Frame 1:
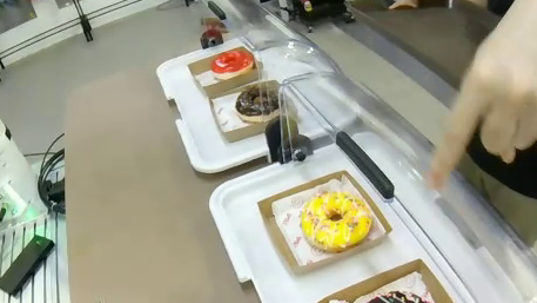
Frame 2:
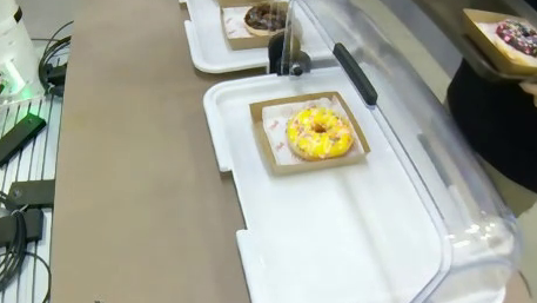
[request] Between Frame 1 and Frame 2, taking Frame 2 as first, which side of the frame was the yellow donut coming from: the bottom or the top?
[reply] The top
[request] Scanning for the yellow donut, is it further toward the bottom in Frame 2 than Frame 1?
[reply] No
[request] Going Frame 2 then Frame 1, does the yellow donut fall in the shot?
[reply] Yes
